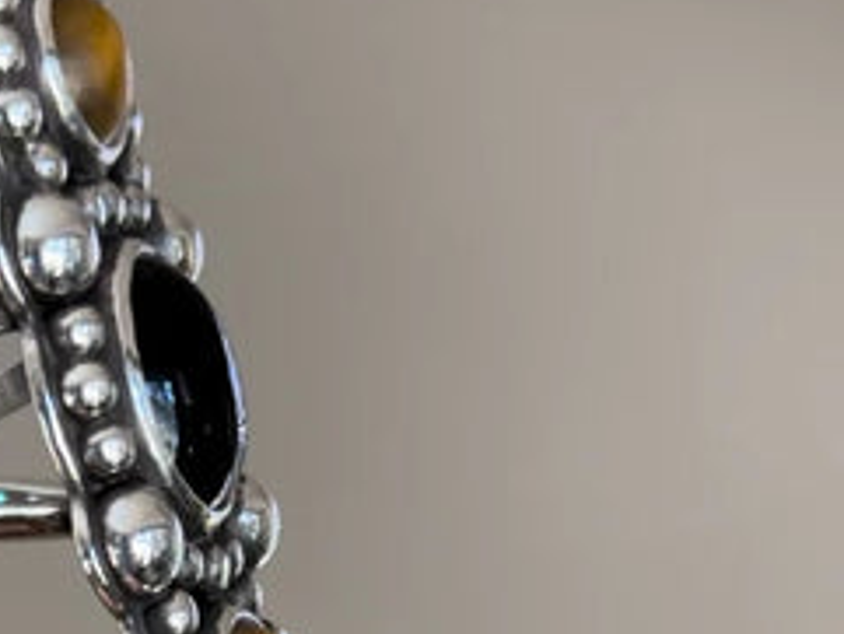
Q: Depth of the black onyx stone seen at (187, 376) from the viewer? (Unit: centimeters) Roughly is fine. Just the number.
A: 24
